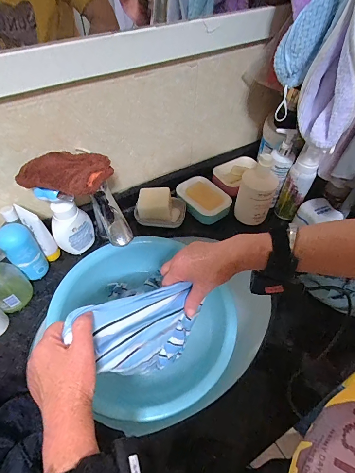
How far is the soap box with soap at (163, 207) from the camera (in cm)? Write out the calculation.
Edges: (134, 207), (186, 207)
True size ~ 11.8 cm
Apparent size = 186 - 134 = 52 px
Focal length ~ 280 px
Depth = focal length * true size / apparent size = 280 * 11.8 / 52 = 63.5 cm
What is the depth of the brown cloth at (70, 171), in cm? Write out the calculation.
Edges: (18, 171), (111, 176)
True size ~ 15.0 cm
Apparent size = sqrt((111 - 18)**2 + (176 - 171)**2) = 93 px
Depth = focal length * true size / apparent size = 280 * 15.0 / 93 = 45.2 cm
